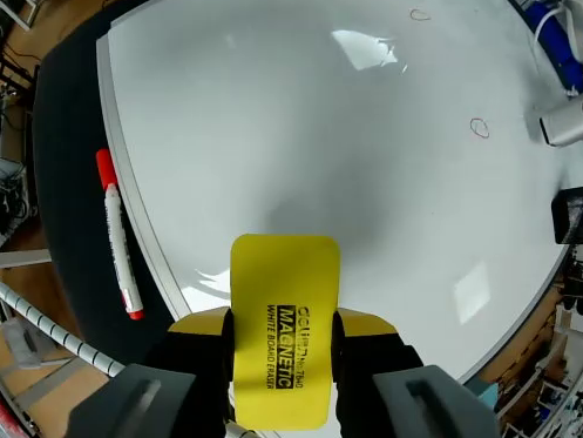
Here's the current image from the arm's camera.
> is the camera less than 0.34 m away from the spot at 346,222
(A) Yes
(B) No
A
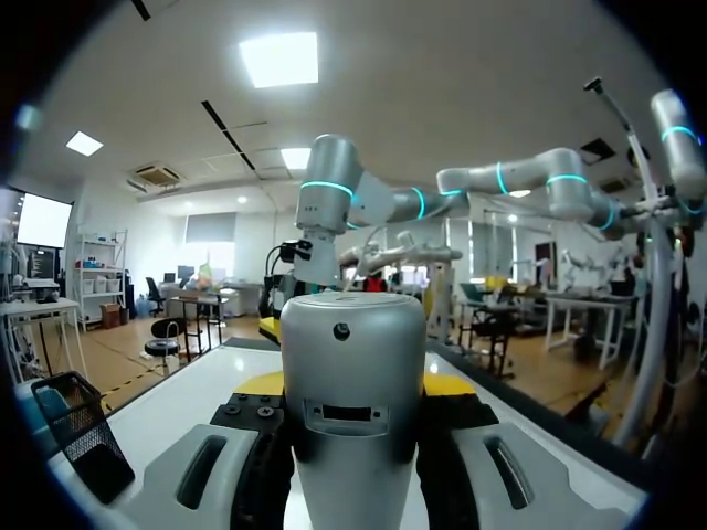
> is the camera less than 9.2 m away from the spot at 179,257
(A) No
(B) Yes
B
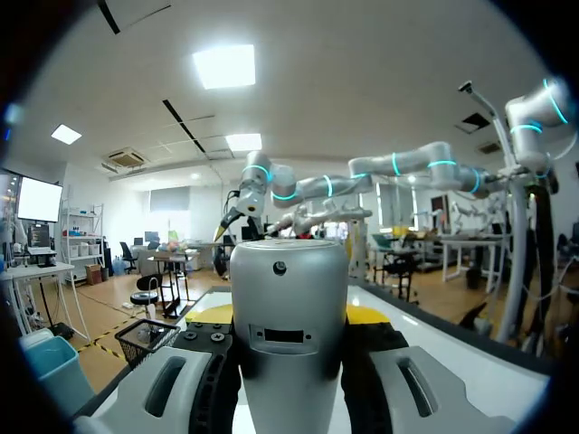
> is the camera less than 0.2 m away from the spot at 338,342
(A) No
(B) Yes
B
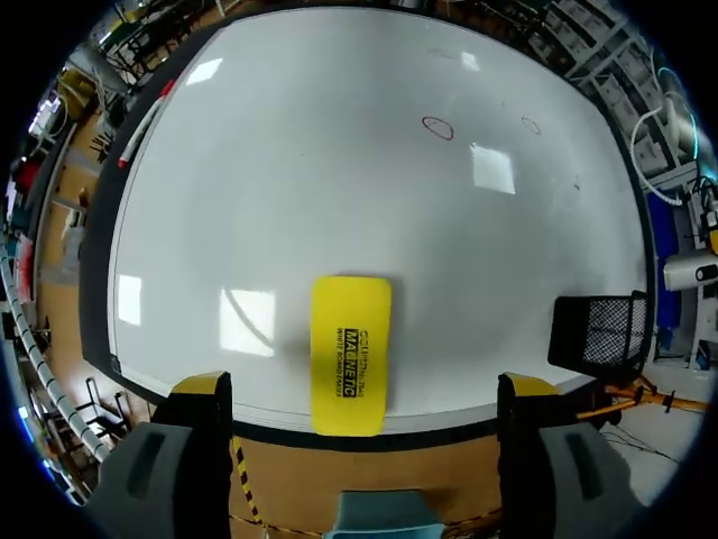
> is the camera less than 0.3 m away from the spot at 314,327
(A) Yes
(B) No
A
